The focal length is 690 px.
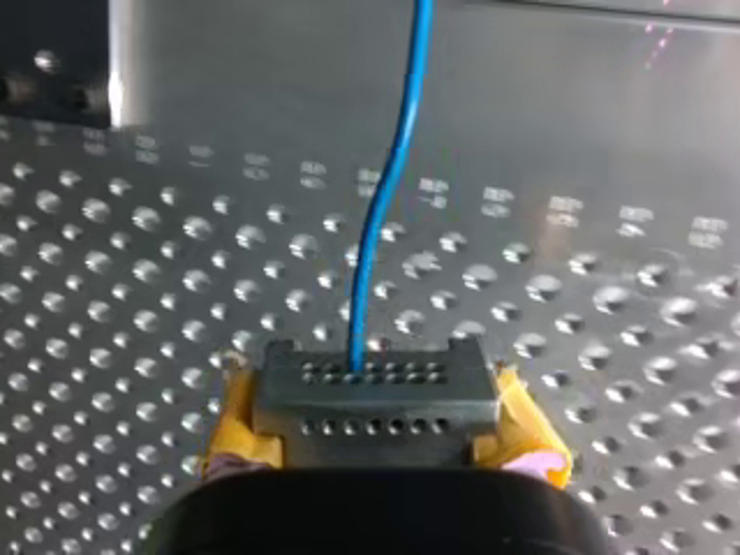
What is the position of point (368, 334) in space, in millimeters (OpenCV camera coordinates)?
(0, 20, 240)

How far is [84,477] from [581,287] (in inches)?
8.67

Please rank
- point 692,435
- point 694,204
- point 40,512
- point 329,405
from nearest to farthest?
point 329,405
point 694,204
point 692,435
point 40,512

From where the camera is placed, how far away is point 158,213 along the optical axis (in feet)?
0.806

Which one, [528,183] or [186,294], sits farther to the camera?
[186,294]

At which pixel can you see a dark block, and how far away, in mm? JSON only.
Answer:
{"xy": [378, 401], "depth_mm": 114}

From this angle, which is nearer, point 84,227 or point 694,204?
point 694,204

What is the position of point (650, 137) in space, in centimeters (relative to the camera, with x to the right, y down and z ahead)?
(7.8, -3.9, 19.7)

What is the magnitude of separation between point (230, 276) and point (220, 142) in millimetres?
47

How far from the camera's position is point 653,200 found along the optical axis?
7.96 inches

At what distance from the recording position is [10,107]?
241 mm

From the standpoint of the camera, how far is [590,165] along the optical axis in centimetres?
20.4

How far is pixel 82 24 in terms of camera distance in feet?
0.742

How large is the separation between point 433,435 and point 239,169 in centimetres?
14.3

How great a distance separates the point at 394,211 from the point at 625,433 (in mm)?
104

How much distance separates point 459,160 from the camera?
0.699 feet

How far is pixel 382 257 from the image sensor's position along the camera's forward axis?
0.751 feet

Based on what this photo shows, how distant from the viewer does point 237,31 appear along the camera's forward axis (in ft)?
0.714
